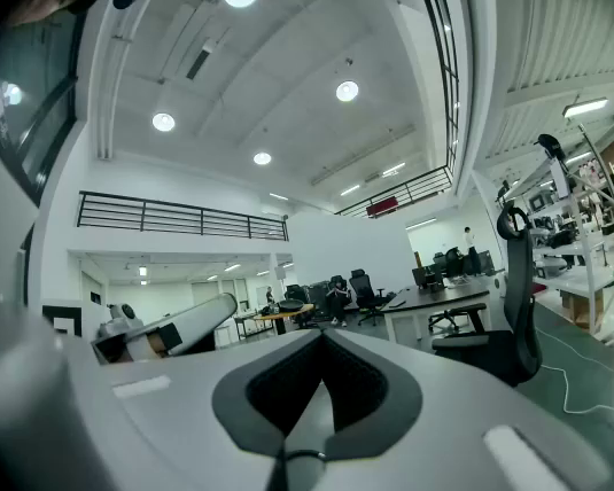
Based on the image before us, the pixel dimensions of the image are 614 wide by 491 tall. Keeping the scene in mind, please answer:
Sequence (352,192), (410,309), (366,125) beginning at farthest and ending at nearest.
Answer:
(352,192) > (366,125) > (410,309)

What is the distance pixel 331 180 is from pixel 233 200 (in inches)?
184.35

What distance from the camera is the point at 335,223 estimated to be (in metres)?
4.878

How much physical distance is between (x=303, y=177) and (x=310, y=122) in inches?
113.31

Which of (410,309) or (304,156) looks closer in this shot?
(410,309)

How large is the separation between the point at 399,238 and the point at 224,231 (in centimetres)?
467.0

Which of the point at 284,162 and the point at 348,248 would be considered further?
the point at 284,162

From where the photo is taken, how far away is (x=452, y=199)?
4048 millimetres

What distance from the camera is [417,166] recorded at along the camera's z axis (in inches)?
267.62

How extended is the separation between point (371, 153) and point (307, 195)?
11.436 feet

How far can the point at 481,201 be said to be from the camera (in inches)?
153.84

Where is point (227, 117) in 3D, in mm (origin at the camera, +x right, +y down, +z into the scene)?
(-2287, -3561, 4075)

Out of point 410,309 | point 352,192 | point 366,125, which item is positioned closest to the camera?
point 410,309

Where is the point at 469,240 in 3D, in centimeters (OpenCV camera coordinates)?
(435.7, -15.3, 351.7)

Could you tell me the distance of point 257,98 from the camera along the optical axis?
3719mm

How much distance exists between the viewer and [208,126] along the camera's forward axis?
4173 mm

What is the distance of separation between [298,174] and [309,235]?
11.040 feet

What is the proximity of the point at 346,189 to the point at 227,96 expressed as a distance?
6943 mm

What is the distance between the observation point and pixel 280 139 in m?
5.273

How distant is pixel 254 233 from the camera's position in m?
5.500

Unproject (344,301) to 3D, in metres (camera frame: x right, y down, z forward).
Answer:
(0.891, 1.335, 3.955)

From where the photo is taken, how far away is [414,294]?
1398 mm

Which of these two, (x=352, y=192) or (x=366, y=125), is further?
(x=352, y=192)
